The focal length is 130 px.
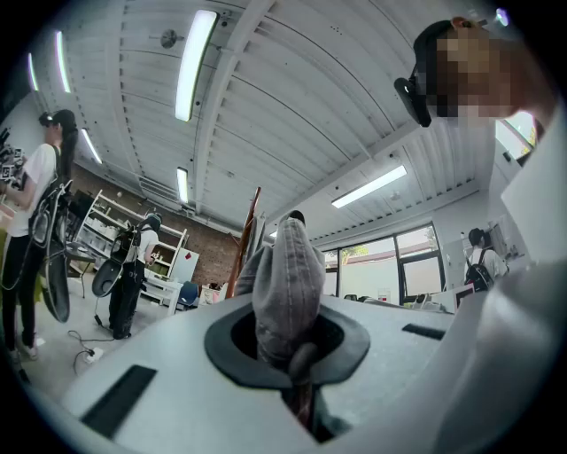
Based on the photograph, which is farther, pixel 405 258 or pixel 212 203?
pixel 212 203

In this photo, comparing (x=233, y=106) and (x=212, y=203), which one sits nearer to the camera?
(x=233, y=106)

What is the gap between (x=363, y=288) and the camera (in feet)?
10.09

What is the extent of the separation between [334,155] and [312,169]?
1.432ft

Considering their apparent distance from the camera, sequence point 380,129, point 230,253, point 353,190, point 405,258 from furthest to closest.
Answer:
point 230,253 → point 405,258 → point 353,190 → point 380,129

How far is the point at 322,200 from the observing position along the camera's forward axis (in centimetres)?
279.6

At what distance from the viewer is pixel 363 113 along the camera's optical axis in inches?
46.29

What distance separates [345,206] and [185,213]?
4.53 meters

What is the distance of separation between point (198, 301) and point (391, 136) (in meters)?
5.21

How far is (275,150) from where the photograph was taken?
1863 millimetres

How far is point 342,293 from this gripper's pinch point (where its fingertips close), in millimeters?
4297

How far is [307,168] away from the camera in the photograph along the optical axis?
210.2 cm

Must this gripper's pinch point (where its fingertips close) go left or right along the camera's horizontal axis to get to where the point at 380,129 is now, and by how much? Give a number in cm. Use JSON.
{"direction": "right", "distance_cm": 125.9}

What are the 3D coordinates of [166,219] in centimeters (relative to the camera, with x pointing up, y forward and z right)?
(20.3, 337.3, -360.2)

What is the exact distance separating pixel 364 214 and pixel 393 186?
1.05 m

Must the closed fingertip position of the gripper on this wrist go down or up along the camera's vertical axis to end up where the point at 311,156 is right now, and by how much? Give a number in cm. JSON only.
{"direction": "up", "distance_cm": 111.1}

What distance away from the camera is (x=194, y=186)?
2791 millimetres

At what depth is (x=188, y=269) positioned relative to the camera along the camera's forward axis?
2.94 m

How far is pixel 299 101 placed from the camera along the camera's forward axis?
1197mm

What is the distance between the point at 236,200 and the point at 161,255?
8.208ft

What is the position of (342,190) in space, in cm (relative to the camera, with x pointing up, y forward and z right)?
(69.0, 240.6, 113.4)

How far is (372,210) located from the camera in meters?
2.81

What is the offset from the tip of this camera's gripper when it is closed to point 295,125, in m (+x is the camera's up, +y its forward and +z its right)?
(1.345, 1.367, 0.146)

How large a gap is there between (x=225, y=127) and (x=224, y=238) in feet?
11.52

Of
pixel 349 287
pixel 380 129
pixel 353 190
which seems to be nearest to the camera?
pixel 380 129

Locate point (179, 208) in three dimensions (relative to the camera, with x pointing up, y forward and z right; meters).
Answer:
(0.519, 3.423, -3.131)

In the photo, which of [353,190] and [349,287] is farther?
[349,287]
